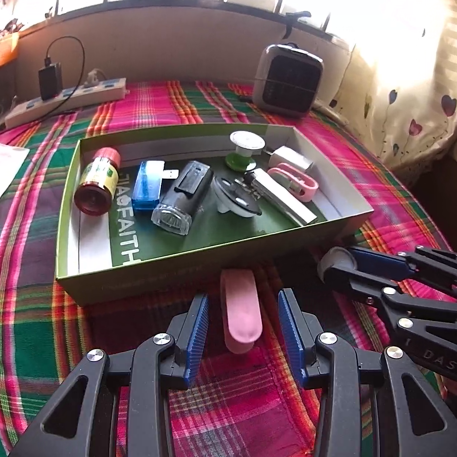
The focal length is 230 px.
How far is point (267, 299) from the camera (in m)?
0.15
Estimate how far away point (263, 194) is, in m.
0.20
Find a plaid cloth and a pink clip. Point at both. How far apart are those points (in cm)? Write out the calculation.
Plaid cloth: pixel (227, 408), depth ≈ 10.0 cm
Pink clip: pixel (239, 302), depth ≈ 11.8 cm
Gap in the image plane ≈ 6.0 cm
Depth gap = 11.8 − 10.0 = 1.8 cm
Distance = √(gap in the image plane² + depth gap²) = √(6.0² + 1.8²) = 6.3 cm
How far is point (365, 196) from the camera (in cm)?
26.6
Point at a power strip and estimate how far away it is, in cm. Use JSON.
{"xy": [112, 89], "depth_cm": 28.7}
